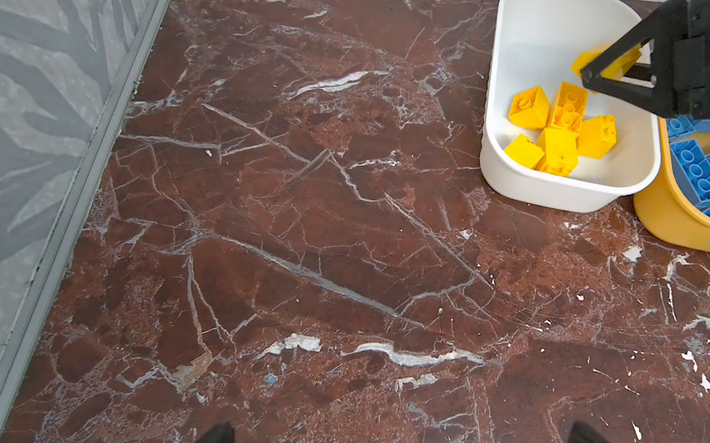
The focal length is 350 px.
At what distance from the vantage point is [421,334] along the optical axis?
305mm

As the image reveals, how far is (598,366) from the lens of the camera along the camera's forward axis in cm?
28.1

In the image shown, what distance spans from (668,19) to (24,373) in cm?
53.1

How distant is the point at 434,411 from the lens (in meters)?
0.279

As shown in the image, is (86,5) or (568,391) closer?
(568,391)

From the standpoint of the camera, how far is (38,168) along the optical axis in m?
0.413

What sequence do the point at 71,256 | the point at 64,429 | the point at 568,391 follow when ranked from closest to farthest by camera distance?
the point at 568,391 → the point at 64,429 → the point at 71,256

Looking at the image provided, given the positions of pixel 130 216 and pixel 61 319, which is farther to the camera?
pixel 130 216

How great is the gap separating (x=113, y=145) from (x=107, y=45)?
0.172 meters

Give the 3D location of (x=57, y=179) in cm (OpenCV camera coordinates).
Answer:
(-32.0, -4.0, 43.3)

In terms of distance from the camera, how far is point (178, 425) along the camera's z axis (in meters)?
0.292

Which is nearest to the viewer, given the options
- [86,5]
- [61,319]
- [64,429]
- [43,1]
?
[64,429]

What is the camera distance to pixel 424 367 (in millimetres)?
294

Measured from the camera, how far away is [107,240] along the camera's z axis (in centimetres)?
36.3

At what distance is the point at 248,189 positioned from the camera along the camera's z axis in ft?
1.238

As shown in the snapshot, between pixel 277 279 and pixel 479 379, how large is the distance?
0.202m

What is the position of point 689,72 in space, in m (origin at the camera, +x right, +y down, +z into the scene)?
(0.201, -0.084, 0.191)

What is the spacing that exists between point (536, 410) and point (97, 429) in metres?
0.357

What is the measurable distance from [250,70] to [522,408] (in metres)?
0.443

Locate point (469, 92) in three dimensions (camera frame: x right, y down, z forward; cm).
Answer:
(14.0, -14.3, 41.4)

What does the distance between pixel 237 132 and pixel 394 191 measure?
18.2 centimetres

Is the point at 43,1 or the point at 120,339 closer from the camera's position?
the point at 120,339

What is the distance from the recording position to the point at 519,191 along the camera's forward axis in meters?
0.327
